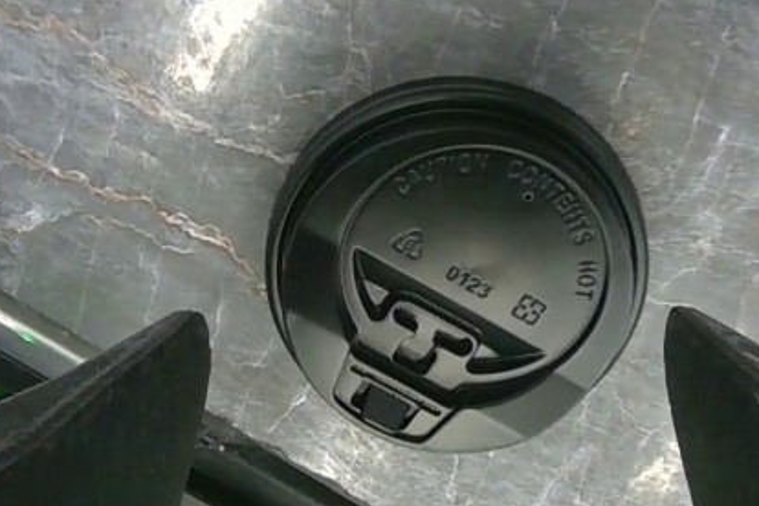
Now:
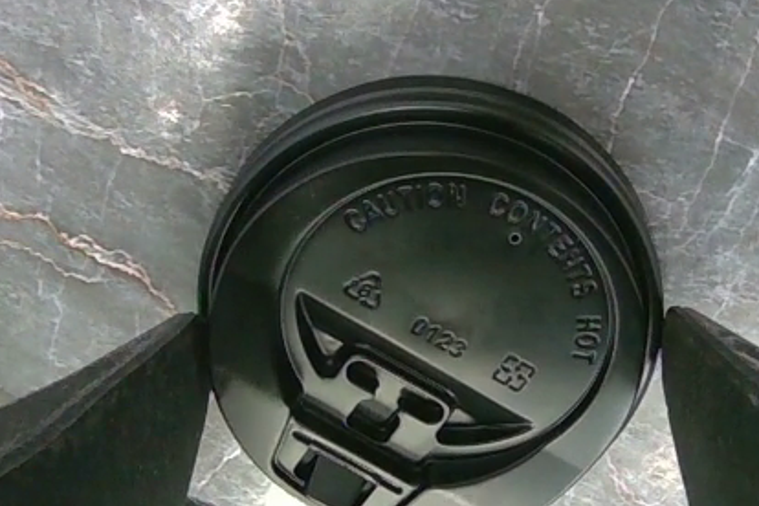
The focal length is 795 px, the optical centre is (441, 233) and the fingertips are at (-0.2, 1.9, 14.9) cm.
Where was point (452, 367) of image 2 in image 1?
[478, 306]
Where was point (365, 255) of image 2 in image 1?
[409, 215]
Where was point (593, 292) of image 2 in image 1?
[590, 239]
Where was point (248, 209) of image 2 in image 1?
[312, 184]
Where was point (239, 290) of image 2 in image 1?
[309, 249]
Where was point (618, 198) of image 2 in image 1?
[614, 168]
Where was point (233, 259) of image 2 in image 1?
[303, 225]
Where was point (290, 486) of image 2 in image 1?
[349, 414]
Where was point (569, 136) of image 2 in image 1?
[573, 120]
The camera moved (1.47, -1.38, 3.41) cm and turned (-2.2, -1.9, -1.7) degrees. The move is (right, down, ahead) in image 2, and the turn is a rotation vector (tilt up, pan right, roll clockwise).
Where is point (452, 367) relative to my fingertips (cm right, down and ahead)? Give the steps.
Match in image 1: (478, 306)
Lens distortion: small
Corrected for the turn = (478, 306) rotated by (2.2, 1.9, 1.7) degrees = (503, 277)
Shift in y = 277 - 367 = -90 px
Pixels from centre = 277 - 233 = 44 px
Depth = (focal length * move down - pixels from centre * move ahead) / shift = (795 * (-1.38) - 44 * 3.41) / (-90) = (-1097.1 - 150.04) / (-90) = -1247.14 / (-90) = 13.9 cm
Right of the camera = (x - centre x) * depth / focal length = (452 - 441) * 13.9 / 795 = 0.2 cm
Down from the camera = (y - centre y) * depth / focal length = (367 - 233) * 13.9 / 795 = 2.3 cm
Offset = (right, down, depth) - fingertips = (0.2, 2.3, 13.9) - (-0.2, 1.9, 14.9) = (0.4, 0.4, -1.0) cm
Would the fingertips close on that exact spot? yes
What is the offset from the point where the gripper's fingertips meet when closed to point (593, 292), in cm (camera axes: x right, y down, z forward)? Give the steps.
Match in image 1: (590, 239)
Lens distortion: small
Corrected for the turn = (590, 239) rotated by (2.2, 1.9, 1.7) degrees = (618, 213)
Shift in y = 213 - 292 = -79 px
Pixels from centre = 213 - 233 = -20 px
Depth = (focal length * move down - pixels from centre * move ahead) / shift = (795 * (-1.38) - (-20) * 3.41) / (-79) = (-1097.1 - (-68.2)) / (-79) = -1028.9 / (-79) = 13.0 cm
Right of the camera = (x - centre x) * depth / focal length = (593 - 441) * 13.0 / 795 = 2.5 cm
Down from the camera = (y - centre y) * depth / focal length = (292 - 233) * 13.0 / 795 = 1.0 cm
Offset = (right, down, depth) - fingertips = (2.5, 1.0, 13.0) - (-0.2, 1.9, 14.9) = (2.7, -0.9, -1.9) cm
Would the fingertips close on that exact spot? no
